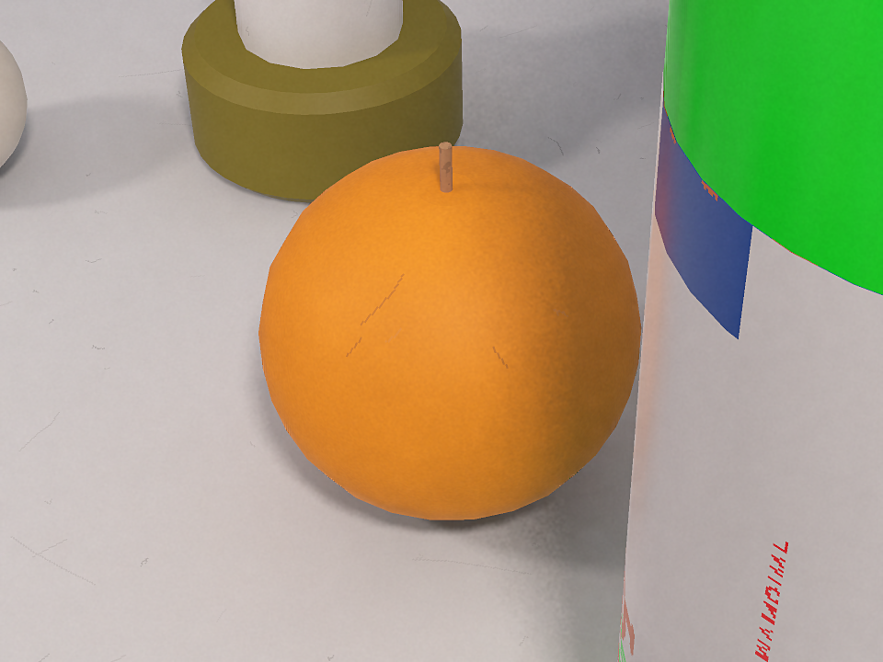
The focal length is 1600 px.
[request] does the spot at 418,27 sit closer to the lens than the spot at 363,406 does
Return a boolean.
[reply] False
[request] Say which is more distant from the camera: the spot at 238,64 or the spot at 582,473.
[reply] The spot at 238,64
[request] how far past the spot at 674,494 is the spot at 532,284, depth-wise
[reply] 0.098m
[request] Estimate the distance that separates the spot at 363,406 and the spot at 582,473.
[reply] 0.072m
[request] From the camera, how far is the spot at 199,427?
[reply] 0.372m
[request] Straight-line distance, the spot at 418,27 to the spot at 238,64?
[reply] 0.051m
